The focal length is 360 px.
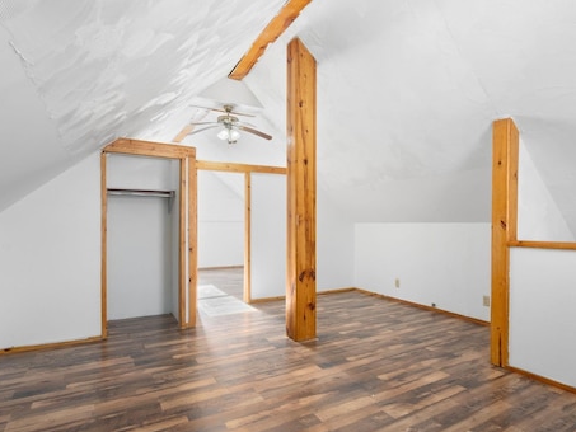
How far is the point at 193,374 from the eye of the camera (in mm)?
2617

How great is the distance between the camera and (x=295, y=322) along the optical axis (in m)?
3.27

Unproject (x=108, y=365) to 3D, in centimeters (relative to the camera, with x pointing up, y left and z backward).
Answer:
(-114, 136, -282)

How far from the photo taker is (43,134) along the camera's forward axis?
1.77m

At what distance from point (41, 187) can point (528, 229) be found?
409 centimetres

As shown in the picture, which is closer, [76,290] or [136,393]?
[136,393]

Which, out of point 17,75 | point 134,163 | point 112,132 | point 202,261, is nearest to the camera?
point 17,75

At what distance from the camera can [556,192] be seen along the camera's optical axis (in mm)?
2845

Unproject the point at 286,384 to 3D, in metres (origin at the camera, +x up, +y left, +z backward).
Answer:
(-1.14, 0.00, -2.42)

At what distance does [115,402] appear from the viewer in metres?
2.24

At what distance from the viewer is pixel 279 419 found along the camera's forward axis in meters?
1.98

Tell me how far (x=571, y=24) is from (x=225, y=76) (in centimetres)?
366

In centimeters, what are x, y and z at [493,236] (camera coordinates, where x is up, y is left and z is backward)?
(-16, -160, -268)

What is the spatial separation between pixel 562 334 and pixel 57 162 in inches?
145

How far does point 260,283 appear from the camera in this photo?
4912 mm

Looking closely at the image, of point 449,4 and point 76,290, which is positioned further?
point 76,290

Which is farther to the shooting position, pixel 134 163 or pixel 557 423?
pixel 134 163

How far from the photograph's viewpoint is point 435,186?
3.73 meters

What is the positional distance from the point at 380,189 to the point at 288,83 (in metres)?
1.74

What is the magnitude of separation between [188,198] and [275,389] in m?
2.22

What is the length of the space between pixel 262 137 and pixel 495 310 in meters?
3.52

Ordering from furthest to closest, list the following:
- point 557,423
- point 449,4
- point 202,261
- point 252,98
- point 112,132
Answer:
point 202,261 → point 252,98 → point 112,132 → point 449,4 → point 557,423

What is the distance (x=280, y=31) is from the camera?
133 inches
